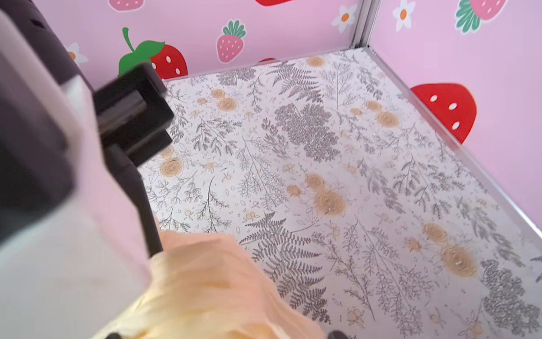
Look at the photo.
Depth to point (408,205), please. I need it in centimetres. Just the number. 46.8
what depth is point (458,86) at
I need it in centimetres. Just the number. 57.3
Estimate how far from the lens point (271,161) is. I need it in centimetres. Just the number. 50.5
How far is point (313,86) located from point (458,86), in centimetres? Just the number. 24.8
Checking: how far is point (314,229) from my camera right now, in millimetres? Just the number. 430
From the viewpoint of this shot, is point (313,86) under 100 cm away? yes
